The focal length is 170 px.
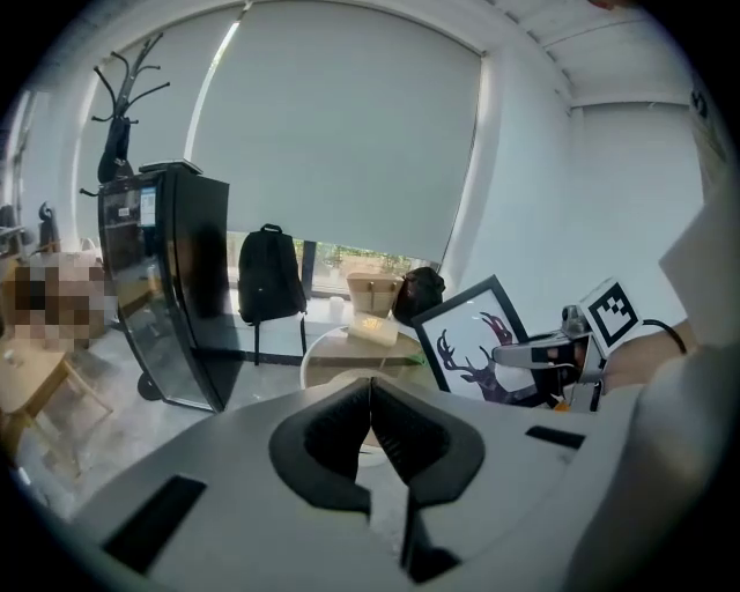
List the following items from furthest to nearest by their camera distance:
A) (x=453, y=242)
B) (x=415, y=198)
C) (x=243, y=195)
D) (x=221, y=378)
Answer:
(x=453, y=242) → (x=415, y=198) → (x=243, y=195) → (x=221, y=378)

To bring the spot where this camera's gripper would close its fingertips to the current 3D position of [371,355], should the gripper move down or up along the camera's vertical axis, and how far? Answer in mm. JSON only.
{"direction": "down", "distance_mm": 254}

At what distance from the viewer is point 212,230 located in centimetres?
55.1

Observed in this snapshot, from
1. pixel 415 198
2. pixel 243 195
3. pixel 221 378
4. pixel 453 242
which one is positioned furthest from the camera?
pixel 453 242

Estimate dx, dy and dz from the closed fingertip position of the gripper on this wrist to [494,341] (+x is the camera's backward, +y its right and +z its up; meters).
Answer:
(-0.114, 0.179, -0.016)

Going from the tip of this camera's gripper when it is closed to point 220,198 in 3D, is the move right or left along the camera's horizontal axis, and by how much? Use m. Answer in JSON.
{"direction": "left", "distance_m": 0.634}

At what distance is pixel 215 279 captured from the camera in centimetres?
63.7

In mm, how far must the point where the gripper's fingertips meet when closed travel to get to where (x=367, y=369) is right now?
921

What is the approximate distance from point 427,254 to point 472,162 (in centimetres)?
75.0

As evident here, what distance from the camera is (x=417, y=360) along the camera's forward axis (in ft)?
2.522

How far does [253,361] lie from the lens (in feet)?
3.305

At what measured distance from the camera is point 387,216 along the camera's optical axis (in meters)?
1.028

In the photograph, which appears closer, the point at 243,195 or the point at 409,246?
the point at 243,195

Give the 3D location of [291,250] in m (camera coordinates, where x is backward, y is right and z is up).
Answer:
(-0.933, -0.437, 0.254)

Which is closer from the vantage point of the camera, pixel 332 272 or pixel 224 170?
pixel 224 170

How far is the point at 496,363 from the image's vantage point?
0.216 meters

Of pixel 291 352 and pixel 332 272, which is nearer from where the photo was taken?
pixel 291 352

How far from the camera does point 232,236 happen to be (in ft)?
2.898

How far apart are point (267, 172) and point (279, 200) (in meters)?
0.177

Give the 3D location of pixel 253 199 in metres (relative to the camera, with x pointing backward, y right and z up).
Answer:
(-0.821, -0.655, 0.546)

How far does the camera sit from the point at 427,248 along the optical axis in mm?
1166

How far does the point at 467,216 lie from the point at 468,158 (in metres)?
0.442

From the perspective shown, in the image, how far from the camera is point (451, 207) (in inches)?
42.40

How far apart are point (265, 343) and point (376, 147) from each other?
135.8 centimetres

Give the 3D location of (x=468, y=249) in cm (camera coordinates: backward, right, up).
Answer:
(-101.4, 63.9, 29.3)

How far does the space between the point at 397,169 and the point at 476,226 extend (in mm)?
601

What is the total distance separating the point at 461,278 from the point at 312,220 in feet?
3.270
